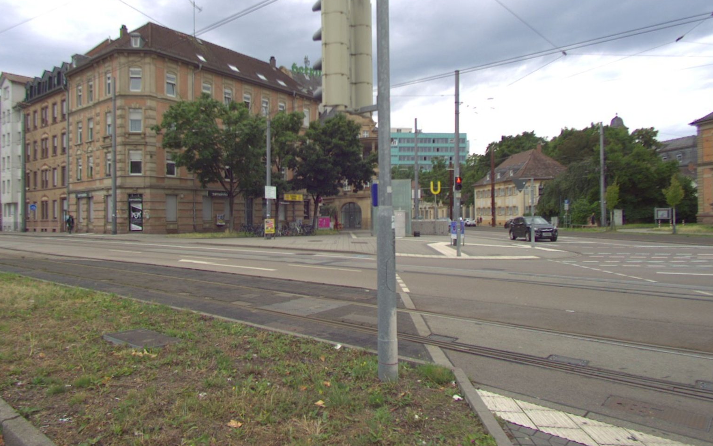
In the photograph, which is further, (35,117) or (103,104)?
(35,117)

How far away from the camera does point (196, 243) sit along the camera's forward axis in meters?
27.3

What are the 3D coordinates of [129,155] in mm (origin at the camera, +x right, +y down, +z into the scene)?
(-19384, -5576, 38155)

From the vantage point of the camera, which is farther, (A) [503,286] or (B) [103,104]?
(B) [103,104]

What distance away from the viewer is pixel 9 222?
2101 inches

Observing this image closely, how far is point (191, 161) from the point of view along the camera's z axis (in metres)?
36.5

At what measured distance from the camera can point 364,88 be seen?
4297 millimetres

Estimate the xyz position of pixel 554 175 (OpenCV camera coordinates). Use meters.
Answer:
(29.10, -6.93, 72.06)

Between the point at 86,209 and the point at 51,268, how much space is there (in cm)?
3254

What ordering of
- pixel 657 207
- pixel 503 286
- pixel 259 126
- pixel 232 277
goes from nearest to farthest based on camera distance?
pixel 503 286 < pixel 232 277 < pixel 259 126 < pixel 657 207

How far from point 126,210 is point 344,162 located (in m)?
19.8

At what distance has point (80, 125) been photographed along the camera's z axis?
42.1 meters

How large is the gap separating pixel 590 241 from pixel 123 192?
3480 cm

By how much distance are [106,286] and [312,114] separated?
48696 millimetres

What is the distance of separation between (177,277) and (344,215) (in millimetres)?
60805

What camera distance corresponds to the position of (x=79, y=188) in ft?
139

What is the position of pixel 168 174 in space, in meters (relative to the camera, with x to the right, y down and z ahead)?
(-18.12, -4.50, 43.44)

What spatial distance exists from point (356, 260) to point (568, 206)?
1982 inches

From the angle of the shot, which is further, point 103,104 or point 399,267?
point 103,104

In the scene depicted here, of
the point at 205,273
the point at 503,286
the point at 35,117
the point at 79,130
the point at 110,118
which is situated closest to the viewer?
the point at 503,286

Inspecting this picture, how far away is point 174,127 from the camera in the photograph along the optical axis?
108 feet

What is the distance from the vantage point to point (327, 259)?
16.9 meters

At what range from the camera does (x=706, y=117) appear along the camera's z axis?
50332 mm
